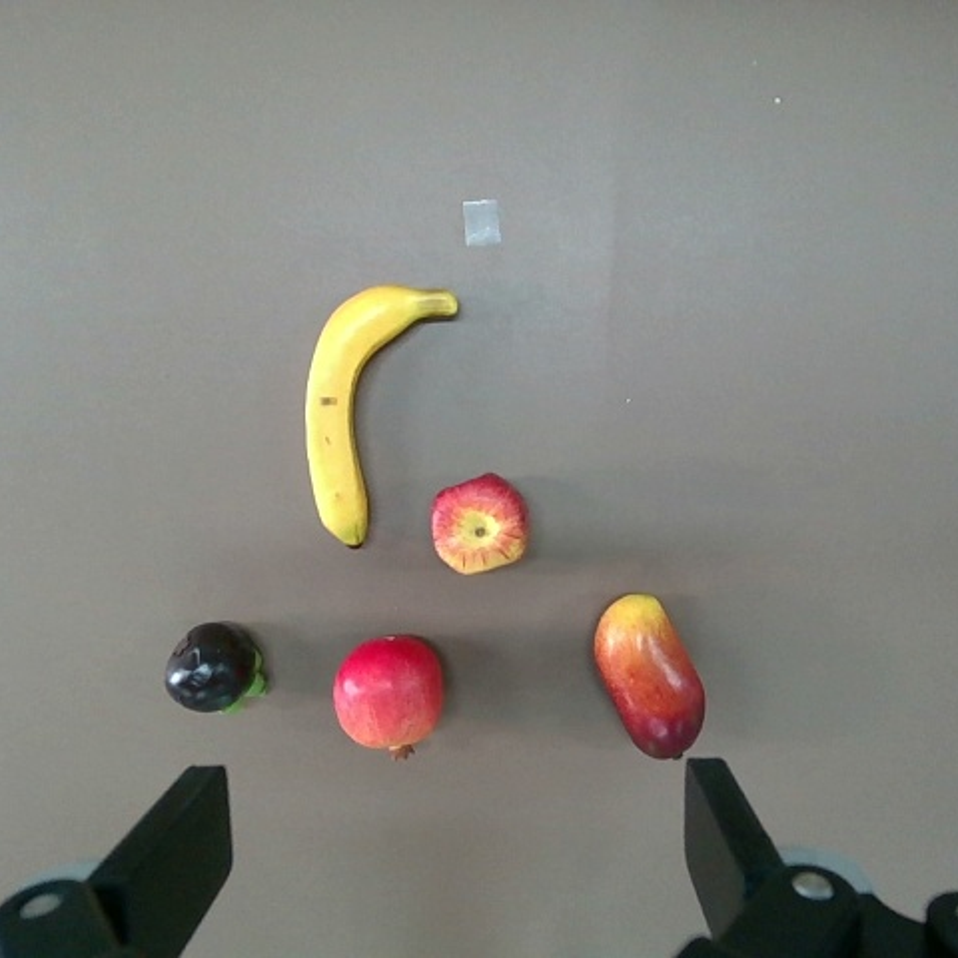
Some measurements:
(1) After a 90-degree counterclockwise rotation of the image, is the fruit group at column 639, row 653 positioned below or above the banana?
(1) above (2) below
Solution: 1
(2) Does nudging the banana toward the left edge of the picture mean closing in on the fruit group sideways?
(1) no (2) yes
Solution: 1
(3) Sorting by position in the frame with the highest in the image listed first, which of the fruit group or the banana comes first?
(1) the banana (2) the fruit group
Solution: 1
